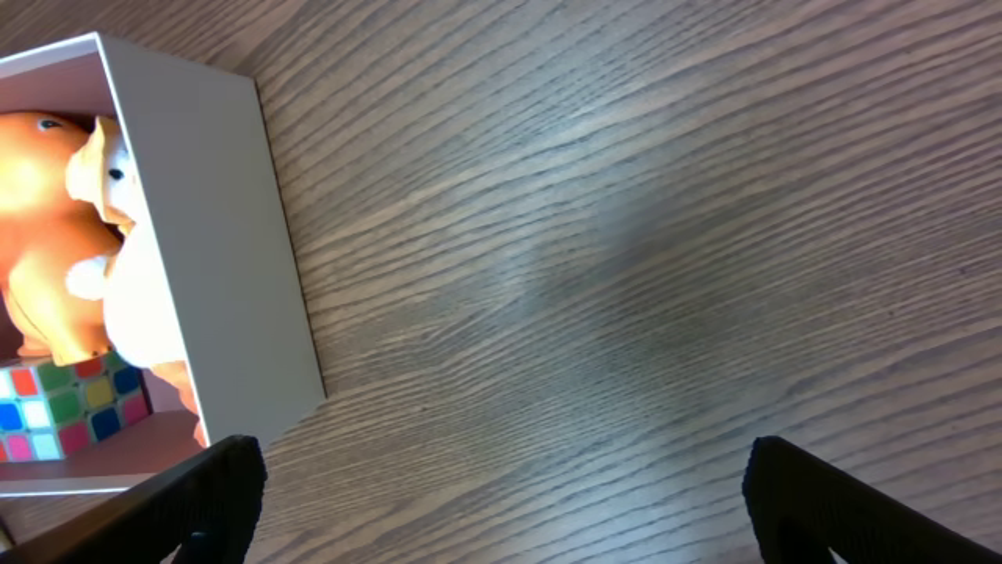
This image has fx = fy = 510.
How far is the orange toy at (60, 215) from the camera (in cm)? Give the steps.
Actual span: about 13.0 cm
Edge pixels: (60, 118), (60, 364)
Apparent span = 364 - 118 = 246 px
Depth = focal length * actual span / apparent span = 510 * 13.0 / 246 = 27.0 cm
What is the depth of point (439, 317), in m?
0.284
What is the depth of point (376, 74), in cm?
26.6
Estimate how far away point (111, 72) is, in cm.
19.5
